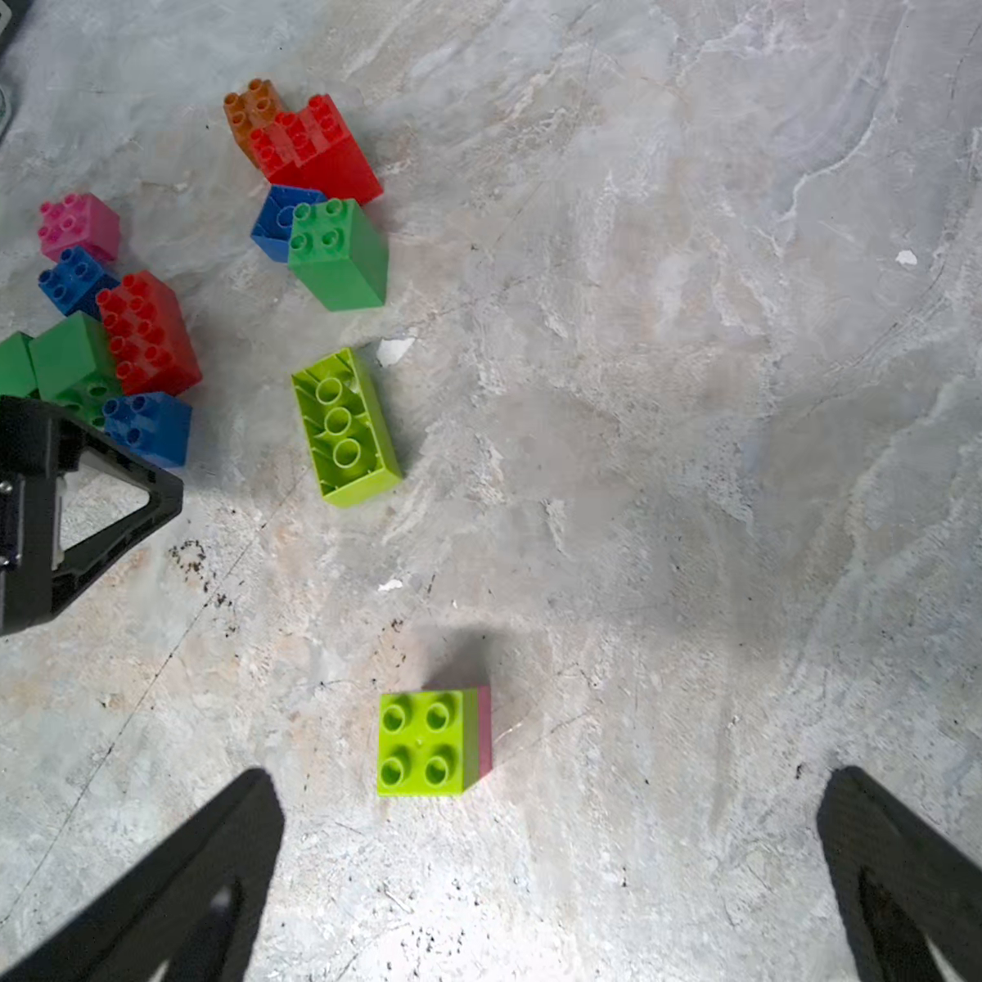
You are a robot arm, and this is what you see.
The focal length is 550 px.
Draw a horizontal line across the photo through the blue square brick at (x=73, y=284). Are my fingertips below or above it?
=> The fingertips appear below the blue square brick at (x=73, y=284) in the photo.
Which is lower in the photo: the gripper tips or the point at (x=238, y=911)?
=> In the photo, the point at (x=238, y=911) appears lower than the gripper tips.
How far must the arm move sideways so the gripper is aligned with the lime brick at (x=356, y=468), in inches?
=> About 3.3 in to the left.
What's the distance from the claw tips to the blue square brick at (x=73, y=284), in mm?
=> Roughly 378 mm.
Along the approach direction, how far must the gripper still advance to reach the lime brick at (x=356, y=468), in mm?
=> 166 mm from the fingertips.
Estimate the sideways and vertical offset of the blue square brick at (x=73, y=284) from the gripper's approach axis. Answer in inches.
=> You'd move 10.5 in to the left and 1.7 in up.
